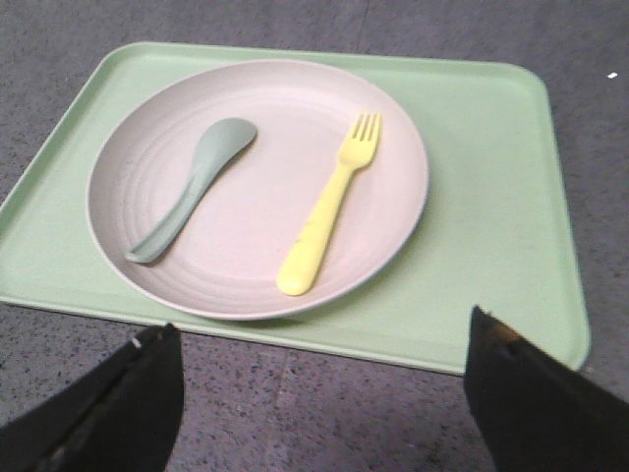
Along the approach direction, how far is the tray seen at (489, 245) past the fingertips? 18.8 centimetres.
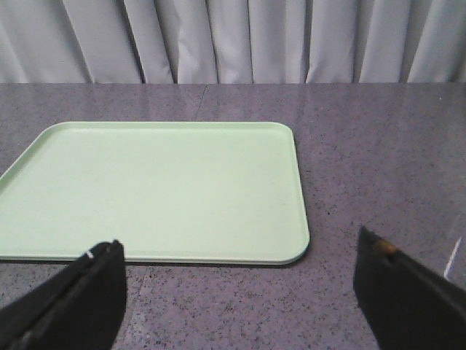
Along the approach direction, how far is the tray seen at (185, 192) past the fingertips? 29.8 centimetres.
